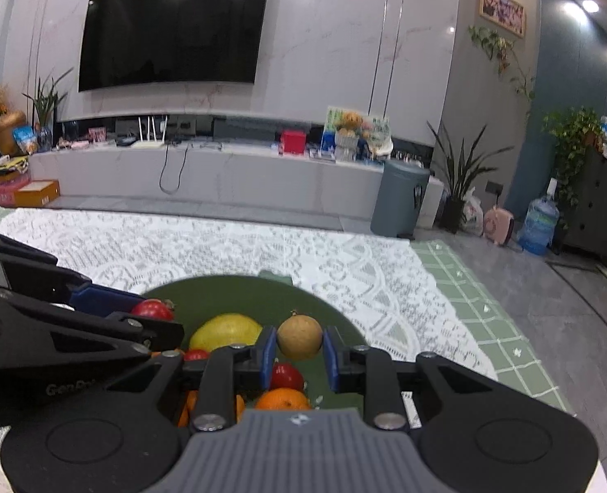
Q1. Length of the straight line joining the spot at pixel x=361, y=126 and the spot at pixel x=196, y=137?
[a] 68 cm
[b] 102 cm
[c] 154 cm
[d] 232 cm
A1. [b]

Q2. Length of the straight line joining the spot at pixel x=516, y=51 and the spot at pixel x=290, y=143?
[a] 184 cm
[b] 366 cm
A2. [a]

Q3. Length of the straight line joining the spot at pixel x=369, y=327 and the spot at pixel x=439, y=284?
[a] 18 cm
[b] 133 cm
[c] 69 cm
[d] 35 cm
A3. [a]

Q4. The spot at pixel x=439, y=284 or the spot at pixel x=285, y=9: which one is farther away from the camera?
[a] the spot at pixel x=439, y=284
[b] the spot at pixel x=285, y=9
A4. [b]

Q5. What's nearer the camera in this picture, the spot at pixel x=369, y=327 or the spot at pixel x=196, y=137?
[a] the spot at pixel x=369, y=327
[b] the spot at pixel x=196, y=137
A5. [a]

